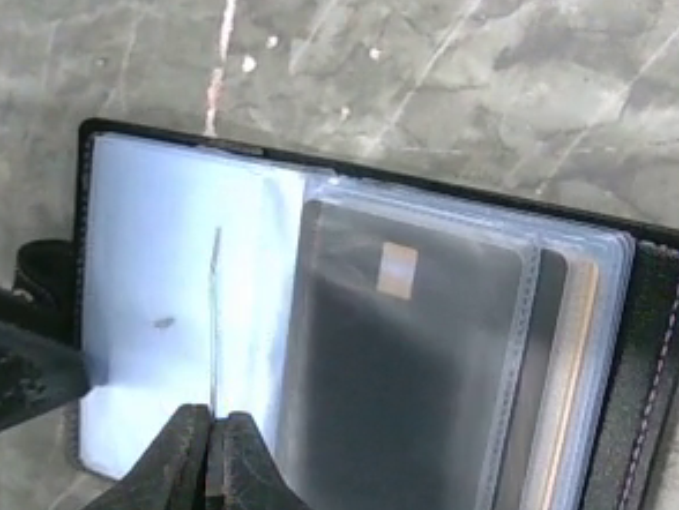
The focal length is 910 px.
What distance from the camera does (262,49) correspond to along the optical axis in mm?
222

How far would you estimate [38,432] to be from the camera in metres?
0.293

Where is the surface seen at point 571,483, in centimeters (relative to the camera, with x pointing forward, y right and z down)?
(18.3, 4.6, 4.6)

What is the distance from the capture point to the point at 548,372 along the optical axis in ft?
0.595

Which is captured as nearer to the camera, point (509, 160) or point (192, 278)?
point (509, 160)

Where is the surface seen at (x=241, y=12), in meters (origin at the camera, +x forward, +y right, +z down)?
(0.225, -0.024, -0.059)

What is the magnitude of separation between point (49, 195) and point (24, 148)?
0.018 m

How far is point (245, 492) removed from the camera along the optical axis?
10.1 centimetres

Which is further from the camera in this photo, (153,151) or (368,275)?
(153,151)

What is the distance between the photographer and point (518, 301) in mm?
182

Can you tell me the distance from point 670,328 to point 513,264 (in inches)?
1.21

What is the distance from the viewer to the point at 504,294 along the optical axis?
0.183 metres

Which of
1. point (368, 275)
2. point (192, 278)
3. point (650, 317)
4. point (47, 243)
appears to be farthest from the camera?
point (47, 243)

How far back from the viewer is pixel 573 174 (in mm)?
184

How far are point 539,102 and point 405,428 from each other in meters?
0.074

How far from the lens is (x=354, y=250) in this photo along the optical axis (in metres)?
0.203

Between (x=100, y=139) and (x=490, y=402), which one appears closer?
(x=490, y=402)

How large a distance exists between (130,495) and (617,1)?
129 mm

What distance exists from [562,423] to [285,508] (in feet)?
0.322

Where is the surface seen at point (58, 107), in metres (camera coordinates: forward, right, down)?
(0.267, -0.084, -0.044)

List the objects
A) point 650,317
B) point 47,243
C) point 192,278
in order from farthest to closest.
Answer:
1. point 47,243
2. point 192,278
3. point 650,317

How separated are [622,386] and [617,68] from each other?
0.060m

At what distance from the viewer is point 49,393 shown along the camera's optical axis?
23.5 cm
